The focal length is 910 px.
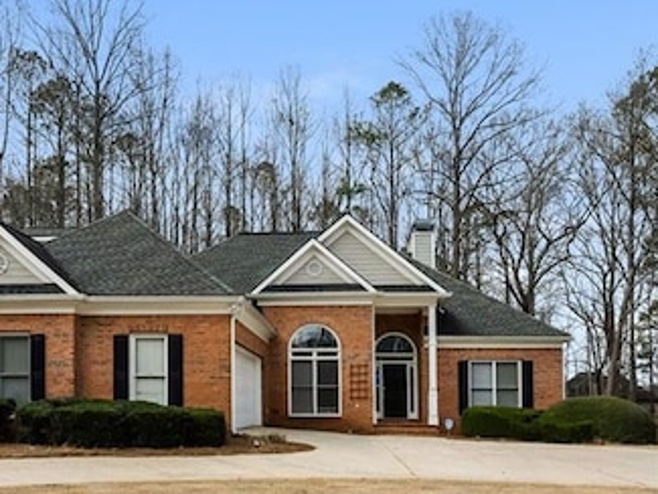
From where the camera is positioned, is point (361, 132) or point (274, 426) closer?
point (274, 426)

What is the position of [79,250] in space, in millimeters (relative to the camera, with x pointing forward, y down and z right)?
(21578, 75, -5961)

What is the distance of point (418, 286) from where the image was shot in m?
25.4

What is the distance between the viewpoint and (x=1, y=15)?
119 feet

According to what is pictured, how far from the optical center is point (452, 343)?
86.5 feet

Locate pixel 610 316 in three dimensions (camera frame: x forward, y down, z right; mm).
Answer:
(38565, 2963, 11791)

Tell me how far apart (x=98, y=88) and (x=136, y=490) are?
27684 millimetres

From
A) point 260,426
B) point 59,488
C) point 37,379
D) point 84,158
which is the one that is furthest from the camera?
point 84,158

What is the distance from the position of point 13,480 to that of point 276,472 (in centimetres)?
361

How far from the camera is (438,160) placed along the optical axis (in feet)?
127

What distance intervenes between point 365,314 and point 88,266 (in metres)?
7.41

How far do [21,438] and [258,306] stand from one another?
920 centimetres

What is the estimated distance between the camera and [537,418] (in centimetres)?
2244

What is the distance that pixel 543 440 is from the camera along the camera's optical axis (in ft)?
71.6

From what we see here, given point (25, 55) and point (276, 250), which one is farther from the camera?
point (25, 55)

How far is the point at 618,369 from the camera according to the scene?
133ft

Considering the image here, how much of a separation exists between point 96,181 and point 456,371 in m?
16.3

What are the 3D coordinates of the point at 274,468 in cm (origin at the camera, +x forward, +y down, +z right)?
(1323, 328, -81)

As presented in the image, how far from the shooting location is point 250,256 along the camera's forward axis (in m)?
27.5

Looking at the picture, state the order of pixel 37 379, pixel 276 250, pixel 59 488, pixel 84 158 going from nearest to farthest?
pixel 59 488 < pixel 37 379 < pixel 276 250 < pixel 84 158

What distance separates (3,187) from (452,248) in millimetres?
18377

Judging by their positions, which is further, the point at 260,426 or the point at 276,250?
the point at 276,250

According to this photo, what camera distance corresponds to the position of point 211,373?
19231 mm
